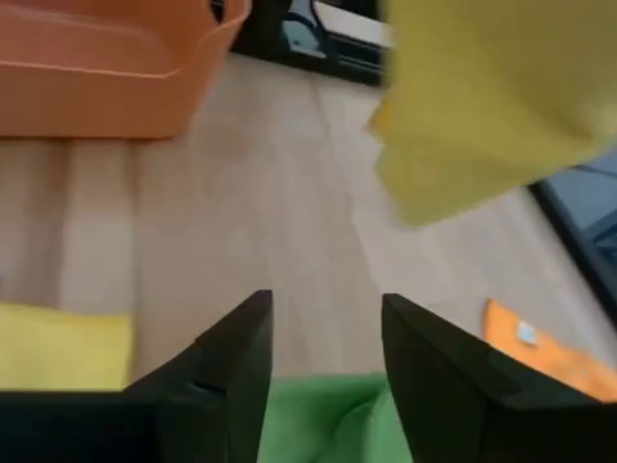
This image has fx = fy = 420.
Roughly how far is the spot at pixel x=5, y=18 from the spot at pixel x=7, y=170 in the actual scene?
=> 15.9 centimetres
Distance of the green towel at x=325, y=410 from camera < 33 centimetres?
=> Yes
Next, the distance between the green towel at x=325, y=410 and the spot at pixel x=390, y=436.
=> 3.6 centimetres
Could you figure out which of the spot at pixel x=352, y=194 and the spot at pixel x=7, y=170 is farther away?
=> The spot at pixel x=352, y=194
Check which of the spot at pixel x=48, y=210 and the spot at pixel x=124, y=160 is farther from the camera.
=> The spot at pixel x=124, y=160
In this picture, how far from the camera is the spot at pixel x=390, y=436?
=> 19.1 centimetres
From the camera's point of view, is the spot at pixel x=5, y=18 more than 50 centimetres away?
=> No
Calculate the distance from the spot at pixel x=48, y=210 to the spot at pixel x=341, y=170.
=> 25.9 centimetres
